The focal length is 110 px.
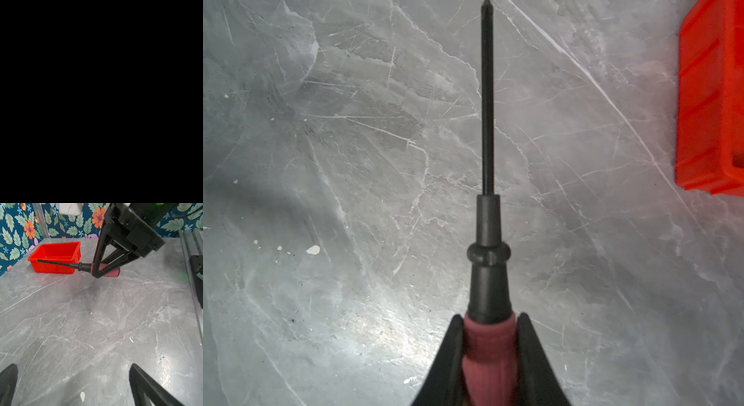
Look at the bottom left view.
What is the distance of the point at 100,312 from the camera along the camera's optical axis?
1.064 feet

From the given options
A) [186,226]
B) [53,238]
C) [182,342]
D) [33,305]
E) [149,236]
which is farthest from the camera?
[53,238]

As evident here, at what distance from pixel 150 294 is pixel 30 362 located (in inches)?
14.31

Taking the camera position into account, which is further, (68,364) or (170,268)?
(170,268)

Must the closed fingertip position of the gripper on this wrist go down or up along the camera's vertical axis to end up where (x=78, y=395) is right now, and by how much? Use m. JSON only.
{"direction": "down", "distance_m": 0.109}

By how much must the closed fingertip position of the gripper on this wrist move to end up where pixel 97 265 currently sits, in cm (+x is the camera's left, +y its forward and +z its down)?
(-1.3, 11.4, -11.6)

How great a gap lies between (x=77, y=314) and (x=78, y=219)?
21.38 inches

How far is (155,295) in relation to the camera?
36.3cm

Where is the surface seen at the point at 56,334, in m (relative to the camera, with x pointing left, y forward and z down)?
(0.117, 0.280, 0.074)

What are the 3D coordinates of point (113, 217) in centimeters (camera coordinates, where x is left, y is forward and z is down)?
(-1.4, 15.7, -10.8)

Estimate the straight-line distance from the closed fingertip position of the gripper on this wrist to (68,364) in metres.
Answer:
0.170

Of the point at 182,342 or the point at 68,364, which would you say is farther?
the point at 182,342

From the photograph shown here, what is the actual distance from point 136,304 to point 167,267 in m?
0.199

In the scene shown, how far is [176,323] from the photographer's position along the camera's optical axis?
1.016 ft

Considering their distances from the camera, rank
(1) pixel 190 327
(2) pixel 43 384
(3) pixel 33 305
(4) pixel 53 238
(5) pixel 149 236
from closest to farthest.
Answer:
(5) pixel 149 236
(2) pixel 43 384
(1) pixel 190 327
(3) pixel 33 305
(4) pixel 53 238

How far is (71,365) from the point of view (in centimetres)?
23.8

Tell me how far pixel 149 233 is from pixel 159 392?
5.95 inches

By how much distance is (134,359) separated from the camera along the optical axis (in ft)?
0.836

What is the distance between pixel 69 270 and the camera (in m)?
0.423

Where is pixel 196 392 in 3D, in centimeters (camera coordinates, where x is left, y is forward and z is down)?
(-15.4, 22.9, 13.7)

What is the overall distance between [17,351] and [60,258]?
418 millimetres

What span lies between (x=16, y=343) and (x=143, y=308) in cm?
34.7

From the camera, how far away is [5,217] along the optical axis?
1.499ft

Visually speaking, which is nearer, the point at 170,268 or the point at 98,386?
the point at 98,386

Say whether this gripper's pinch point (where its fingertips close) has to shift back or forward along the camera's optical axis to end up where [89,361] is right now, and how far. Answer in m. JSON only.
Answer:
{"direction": "forward", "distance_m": 0.153}

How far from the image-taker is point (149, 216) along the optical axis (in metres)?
0.151

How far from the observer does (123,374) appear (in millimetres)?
236
